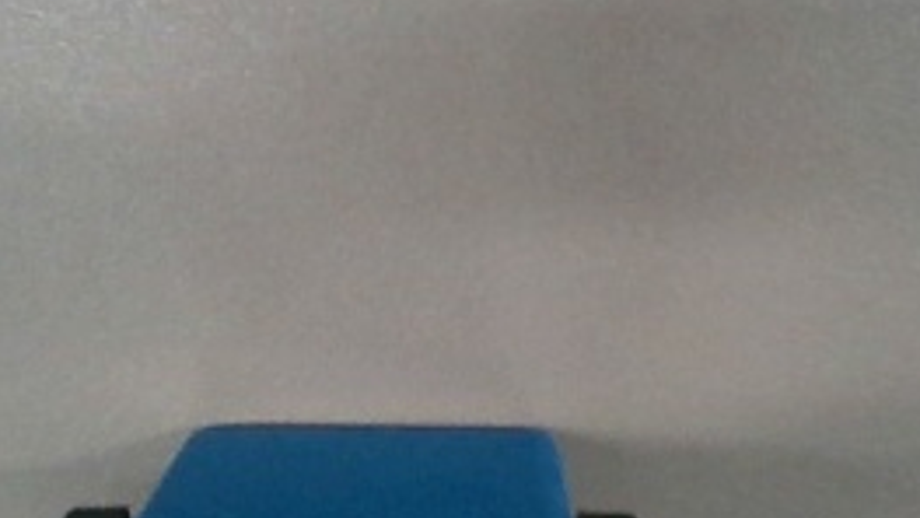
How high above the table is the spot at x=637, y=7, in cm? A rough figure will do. Around 0 centimetres
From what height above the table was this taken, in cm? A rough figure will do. Around 17 centimetres
